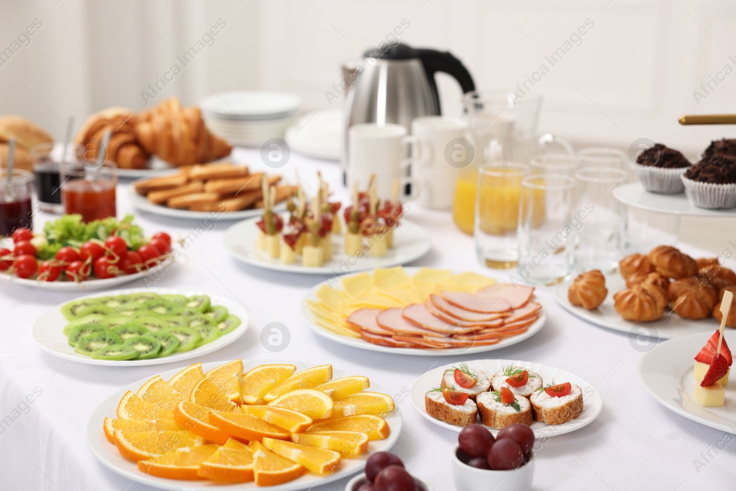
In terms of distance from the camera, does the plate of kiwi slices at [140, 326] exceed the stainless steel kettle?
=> no
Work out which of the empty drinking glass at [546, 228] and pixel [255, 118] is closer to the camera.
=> the empty drinking glass at [546, 228]
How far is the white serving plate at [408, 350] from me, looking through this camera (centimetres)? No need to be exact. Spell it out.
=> one hundred fourteen centimetres
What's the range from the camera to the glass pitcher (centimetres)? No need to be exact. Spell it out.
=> one hundred fifty-three centimetres
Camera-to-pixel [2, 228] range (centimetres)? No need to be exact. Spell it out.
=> one hundred forty-four centimetres
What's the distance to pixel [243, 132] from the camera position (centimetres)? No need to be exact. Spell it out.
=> two hundred two centimetres
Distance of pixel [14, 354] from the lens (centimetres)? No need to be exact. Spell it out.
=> one hundred seventeen centimetres
